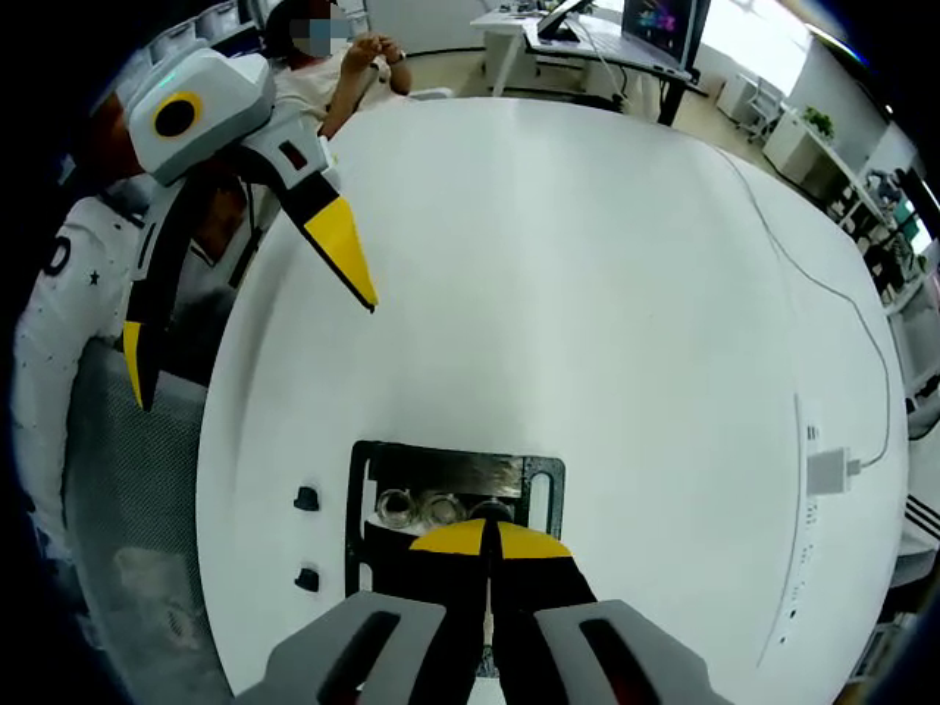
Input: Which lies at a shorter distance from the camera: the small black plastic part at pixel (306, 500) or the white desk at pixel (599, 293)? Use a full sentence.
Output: Of the small black plastic part at pixel (306, 500) and the white desk at pixel (599, 293), the one in front from the camera's view is the small black plastic part.
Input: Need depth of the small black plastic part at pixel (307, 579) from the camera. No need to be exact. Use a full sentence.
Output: The small black plastic part at pixel (307, 579) lies at roughly 16 cm from the camera.
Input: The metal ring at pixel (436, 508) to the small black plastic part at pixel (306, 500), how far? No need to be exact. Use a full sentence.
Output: Measured in 3D, the distance from the metal ring at pixel (436, 508) to the small black plastic part at pixel (306, 500) is 11 cm.
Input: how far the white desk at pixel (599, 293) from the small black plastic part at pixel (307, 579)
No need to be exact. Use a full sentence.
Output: The small black plastic part at pixel (307, 579) lies at a distance from the white desk at pixel (599, 293) of about 30 cm.
